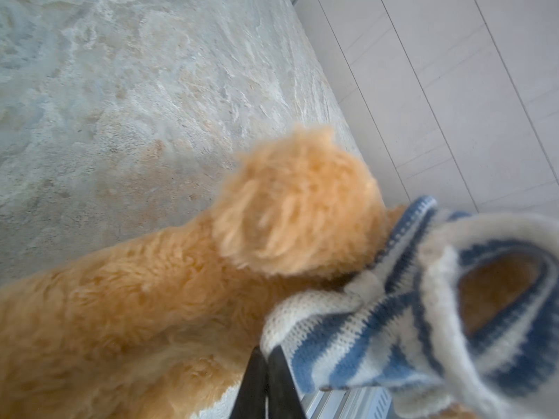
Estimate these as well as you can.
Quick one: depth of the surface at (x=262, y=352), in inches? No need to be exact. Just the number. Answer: 3
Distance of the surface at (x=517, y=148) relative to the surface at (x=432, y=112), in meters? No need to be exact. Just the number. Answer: 0.18
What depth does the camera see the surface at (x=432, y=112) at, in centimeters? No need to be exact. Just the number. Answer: 61
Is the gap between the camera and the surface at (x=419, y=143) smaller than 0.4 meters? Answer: No.
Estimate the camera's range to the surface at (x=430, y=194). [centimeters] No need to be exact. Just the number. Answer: 66
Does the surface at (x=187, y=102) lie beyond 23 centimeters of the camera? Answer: Yes.
